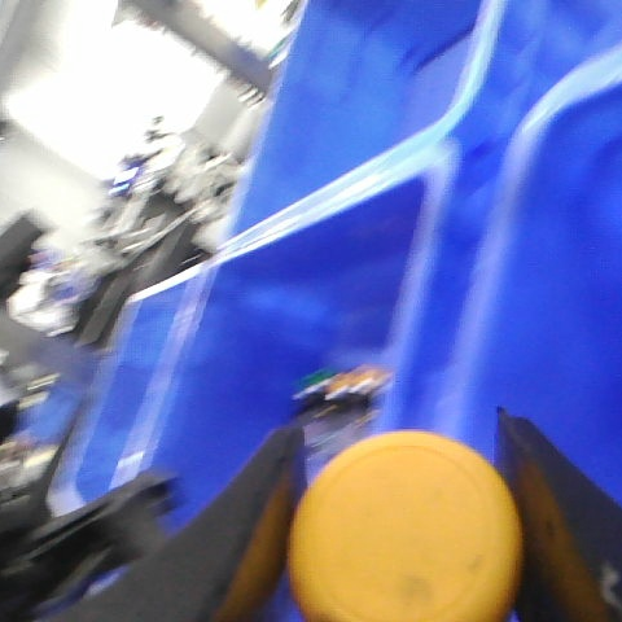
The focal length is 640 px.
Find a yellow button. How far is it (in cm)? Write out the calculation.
Location: (406, 530)
Edges: (293, 526), (520, 526)
Size in the image = 520 - 293 = 227 px
True size ≈ 3.4 cm
Depth = focal length * true size / size in the image = 640 * 3.4 / 227 = 9.6 cm
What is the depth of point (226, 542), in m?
0.077
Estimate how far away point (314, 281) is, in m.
0.620
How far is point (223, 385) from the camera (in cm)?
66.1
